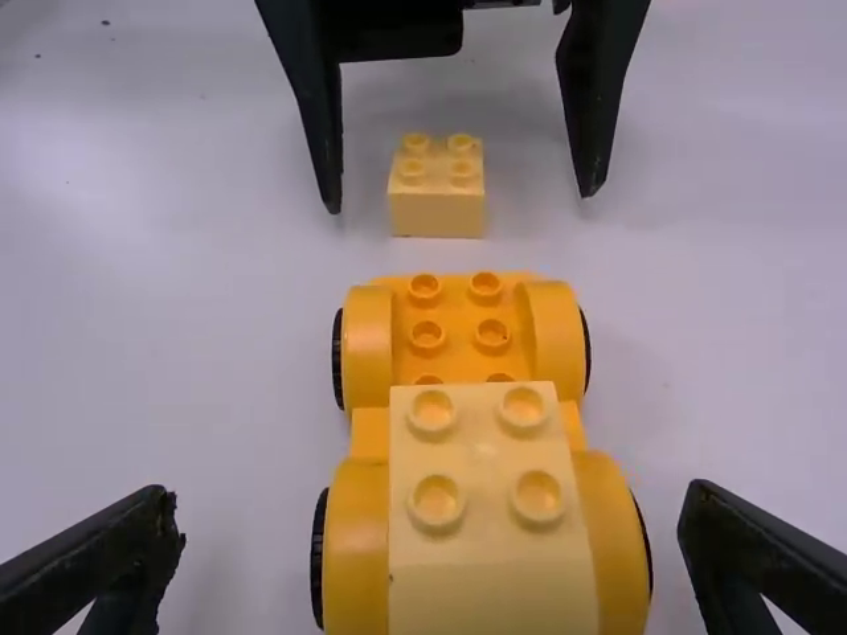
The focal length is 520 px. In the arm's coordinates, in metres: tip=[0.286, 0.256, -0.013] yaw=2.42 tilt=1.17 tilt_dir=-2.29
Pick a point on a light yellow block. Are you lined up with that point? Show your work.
Light yellow block: pixel (490, 549)
Going straight down, the gripper lands at: (428, 513)
Offset right in the image ≈ 0.010 m
Offset up in the image ≈ -0.010 m
Image right, in the arm's axes = (cos(yaw), sin(yaw)) = (cos(2.42), sin(2.42)) = (-0.751, 0.661)
Image up, in the arm's axes = (-sin(yaw), cos(yaw)) = (-0.661, -0.751)
Move = offset right × image right + offset up × image up = 0.010 × (-0.751, 0.661) + (-0.010) × (-0.661, -0.751) = (-0.001, 0.014) m
Target = tip + move = (0.286, 0.256) + (-0.001, 0.014) = (0.285, 0.270) m
Distance to move = √((-0.001)² + 0.014²) = 0.014 m
Lined up (within 0.02 m)? 0.014 < 0.02, so yes
